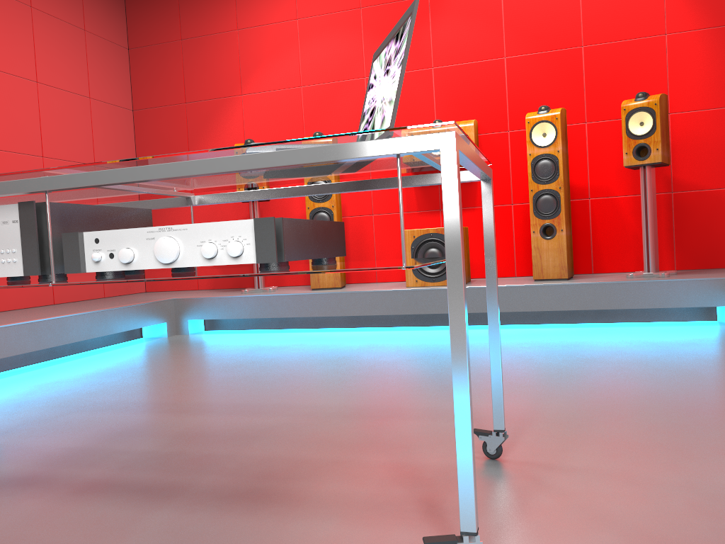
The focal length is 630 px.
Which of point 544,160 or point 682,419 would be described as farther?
point 544,160

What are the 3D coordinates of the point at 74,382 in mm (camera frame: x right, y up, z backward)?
(-1262, -483, -2752)

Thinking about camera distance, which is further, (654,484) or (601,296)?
(601,296)

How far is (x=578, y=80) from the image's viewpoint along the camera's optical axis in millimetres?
4144

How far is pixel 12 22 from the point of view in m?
4.04

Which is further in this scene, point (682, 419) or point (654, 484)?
point (682, 419)

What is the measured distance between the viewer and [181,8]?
16.3 ft

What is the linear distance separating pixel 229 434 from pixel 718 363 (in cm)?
182

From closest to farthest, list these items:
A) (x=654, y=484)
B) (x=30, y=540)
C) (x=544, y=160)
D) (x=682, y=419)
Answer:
(x=30, y=540) → (x=654, y=484) → (x=682, y=419) → (x=544, y=160)

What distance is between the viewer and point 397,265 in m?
1.04

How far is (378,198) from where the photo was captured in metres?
4.59

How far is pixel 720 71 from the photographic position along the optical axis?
3902 millimetres

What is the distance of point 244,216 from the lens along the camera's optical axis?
4.92 meters

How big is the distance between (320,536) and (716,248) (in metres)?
3.71

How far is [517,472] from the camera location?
1382 millimetres

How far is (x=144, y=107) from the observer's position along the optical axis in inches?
202

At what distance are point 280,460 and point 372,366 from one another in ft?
3.87

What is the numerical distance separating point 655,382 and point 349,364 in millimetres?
1241

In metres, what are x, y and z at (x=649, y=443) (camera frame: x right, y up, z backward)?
(0.69, -0.41, -1.52)

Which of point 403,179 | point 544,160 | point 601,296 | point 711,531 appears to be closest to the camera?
point 711,531

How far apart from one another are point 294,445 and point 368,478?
328mm

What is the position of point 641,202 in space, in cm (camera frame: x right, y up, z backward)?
(161, 40, -362)

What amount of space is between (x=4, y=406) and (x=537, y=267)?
2846 millimetres
